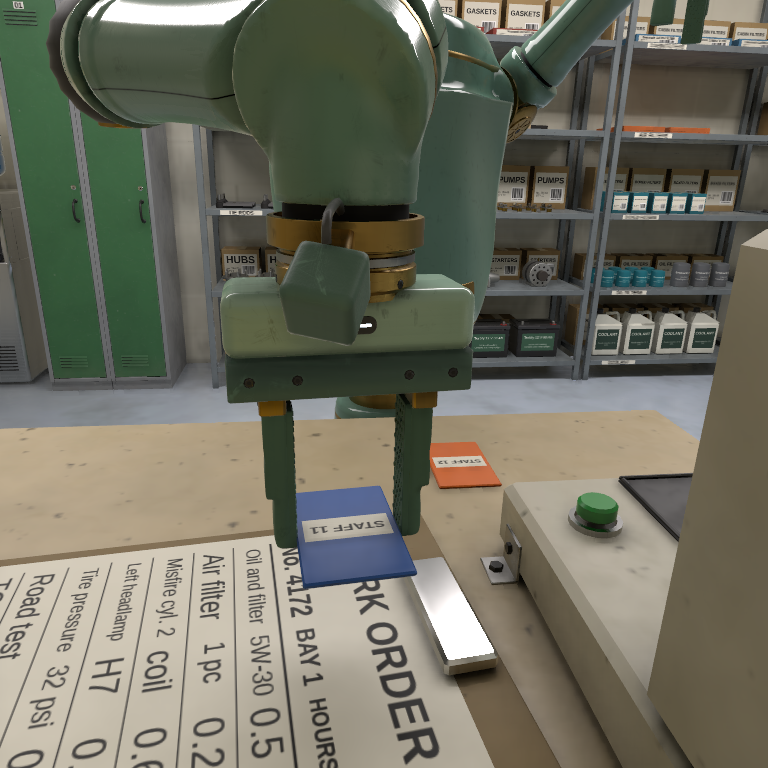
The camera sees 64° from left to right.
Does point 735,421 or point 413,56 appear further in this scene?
point 413,56

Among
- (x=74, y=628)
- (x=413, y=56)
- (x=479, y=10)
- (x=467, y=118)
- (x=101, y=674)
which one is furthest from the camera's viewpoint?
(x=479, y=10)

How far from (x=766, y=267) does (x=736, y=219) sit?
3.702 metres

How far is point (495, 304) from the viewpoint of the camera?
378.6 cm

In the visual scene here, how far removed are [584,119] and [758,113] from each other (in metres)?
1.046

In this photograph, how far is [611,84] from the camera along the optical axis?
3002 millimetres

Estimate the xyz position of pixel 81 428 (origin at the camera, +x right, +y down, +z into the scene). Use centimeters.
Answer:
(-30.4, 4.5, 61.8)

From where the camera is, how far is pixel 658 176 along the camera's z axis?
3.488 metres

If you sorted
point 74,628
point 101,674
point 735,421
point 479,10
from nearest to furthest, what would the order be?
point 735,421 → point 101,674 → point 74,628 → point 479,10

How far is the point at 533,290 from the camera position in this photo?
3.306 meters

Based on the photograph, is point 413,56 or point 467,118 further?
point 467,118

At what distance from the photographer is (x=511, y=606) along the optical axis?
38.0 cm

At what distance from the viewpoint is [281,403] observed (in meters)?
0.283

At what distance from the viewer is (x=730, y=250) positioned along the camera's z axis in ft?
12.507

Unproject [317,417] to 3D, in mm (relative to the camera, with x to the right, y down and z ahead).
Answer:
(-316, 159, 2928)

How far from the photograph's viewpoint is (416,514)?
1.051 feet

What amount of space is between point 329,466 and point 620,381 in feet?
10.757

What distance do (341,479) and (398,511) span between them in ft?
0.682

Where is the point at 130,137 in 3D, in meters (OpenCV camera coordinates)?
(-1.166, -1.133, 2.832)

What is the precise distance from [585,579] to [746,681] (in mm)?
137

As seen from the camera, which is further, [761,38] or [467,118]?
[761,38]

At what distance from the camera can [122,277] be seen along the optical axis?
303.4 cm

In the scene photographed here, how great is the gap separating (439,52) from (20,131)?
318.3cm
